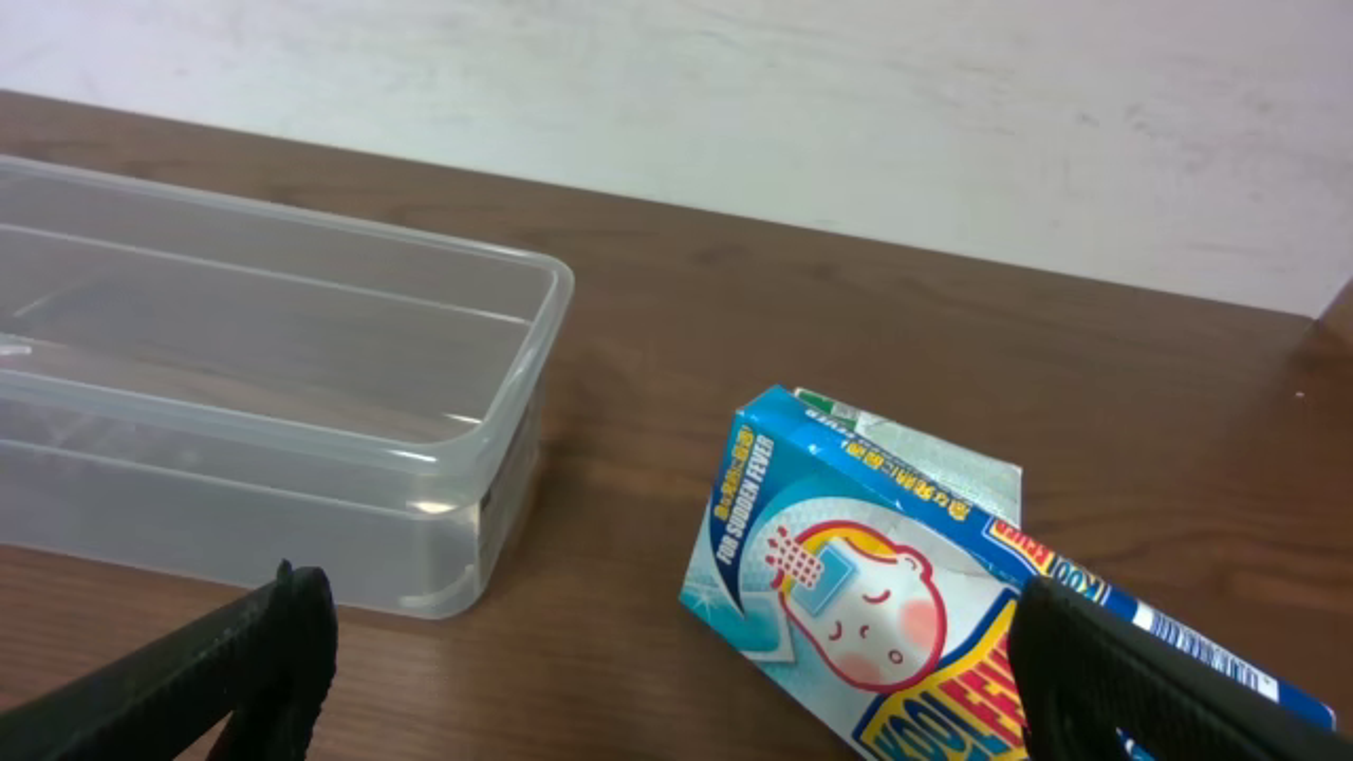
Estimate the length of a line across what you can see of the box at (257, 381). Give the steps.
Actual size ≈ 14.9 cm
Edge pixels: (221, 579), (289, 207)
Size in the image = √((289 - 221)² + (579 - 207)²) = 378 px
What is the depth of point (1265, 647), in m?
0.30
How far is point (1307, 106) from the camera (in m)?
0.47
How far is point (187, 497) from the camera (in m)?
0.23
